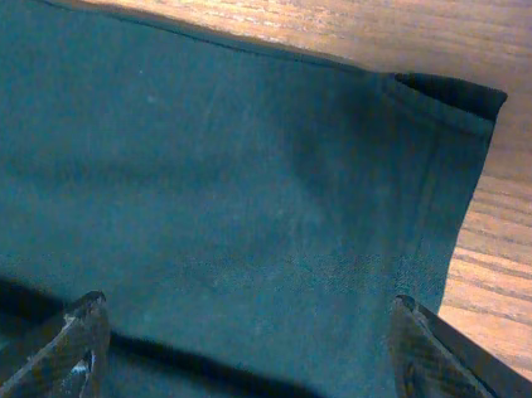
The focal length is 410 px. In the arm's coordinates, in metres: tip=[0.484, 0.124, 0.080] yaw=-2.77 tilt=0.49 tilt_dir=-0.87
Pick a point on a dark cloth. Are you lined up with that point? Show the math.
Dark cloth: at (204, 174)
Spot straight below the gripper: (283, 263)
Gap right in the picture ~ -0.036 m
Gap up in the picture ~ 0.040 m
Picture right, in the arm's axes = (cos(yaw), sin(yaw)) = (cos(-2.77), sin(-2.77)) = (-0.932, -0.363)
Picture up, in the arm's axes = (-sin(yaw), cos(yaw)) = (0.363, -0.932)
Move = gap right * picture right + gap up * picture up = -0.036 * (-0.932, -0.363) + 0.040 * (0.363, -0.932) = (0.048, -0.024) m
Goal = tip + move = (0.484, 0.124) + (0.048, -0.024) = (0.532, 0.100) m
Length of the move = sqrt(0.048**2 + (-0.024)**2) = 0.054 m
Lined up (within 0.02 m)? 0.054 >= 0.02, so no
